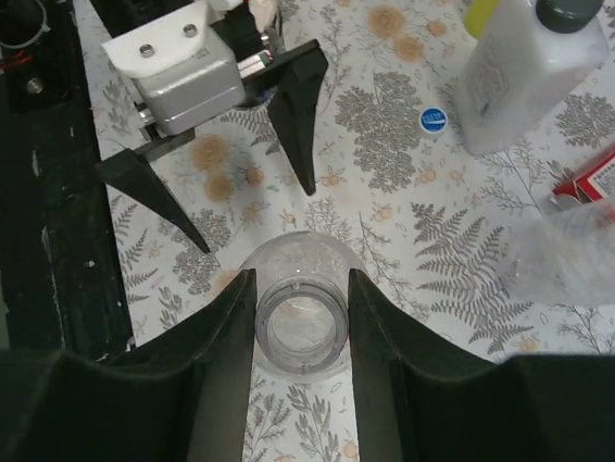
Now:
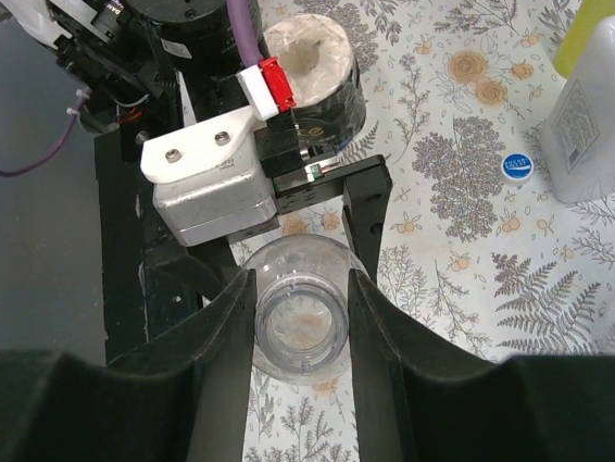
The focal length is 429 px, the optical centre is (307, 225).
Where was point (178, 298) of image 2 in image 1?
[91, 263]
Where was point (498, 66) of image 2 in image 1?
[414, 23]
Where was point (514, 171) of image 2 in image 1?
[430, 124]
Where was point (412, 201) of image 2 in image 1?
[336, 155]
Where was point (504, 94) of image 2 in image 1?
[420, 50]
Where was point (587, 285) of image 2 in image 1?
[492, 229]
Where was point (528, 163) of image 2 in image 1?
[443, 117]
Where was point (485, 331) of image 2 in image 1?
[406, 275]
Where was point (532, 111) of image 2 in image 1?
[446, 68]
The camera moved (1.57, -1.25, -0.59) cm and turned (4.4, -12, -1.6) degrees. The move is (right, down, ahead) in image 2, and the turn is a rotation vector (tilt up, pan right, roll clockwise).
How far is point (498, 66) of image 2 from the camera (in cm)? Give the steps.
Same point in image 1: (414, 23)
Lens distortion: small
Corrected for the turn = (414, 23) rotated by (-4.4, 12, 1.6) degrees = (516, 52)
Disparity in x = 516 - 498 = 18 px
Pixels from centre = 516 - 307 = 209 px
Depth = (focal length × move right - pixels from centre × move ahead) / disparity = (429 × 1.57 - 209 × (-0.59)) / 18 = (673.53 - (-123.31)) / 18 = 796.84 / 18 = 44.3 cm
